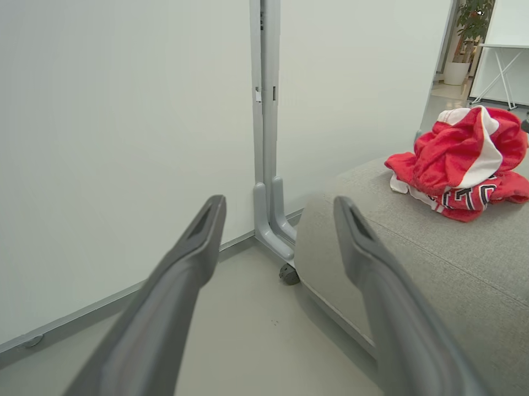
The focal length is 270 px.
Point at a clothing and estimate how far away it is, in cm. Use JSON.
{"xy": [462, 161], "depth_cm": 39.2}
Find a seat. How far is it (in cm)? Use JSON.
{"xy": [497, 275], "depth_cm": 33.0}
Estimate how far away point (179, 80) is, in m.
0.520
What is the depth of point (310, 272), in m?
0.565
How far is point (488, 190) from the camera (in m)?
0.367
